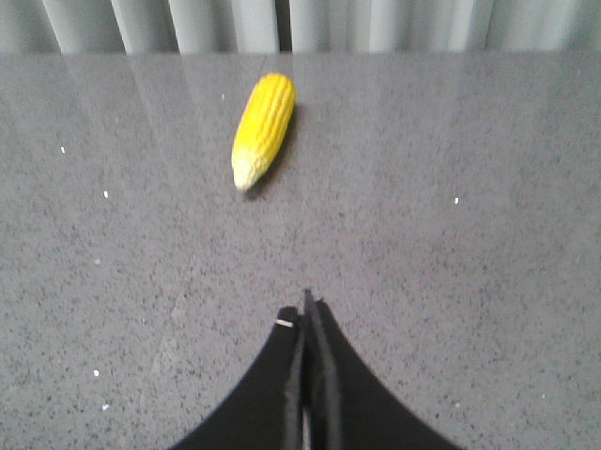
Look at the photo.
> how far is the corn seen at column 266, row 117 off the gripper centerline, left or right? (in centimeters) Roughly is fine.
4 to the left
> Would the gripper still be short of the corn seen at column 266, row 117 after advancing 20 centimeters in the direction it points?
yes
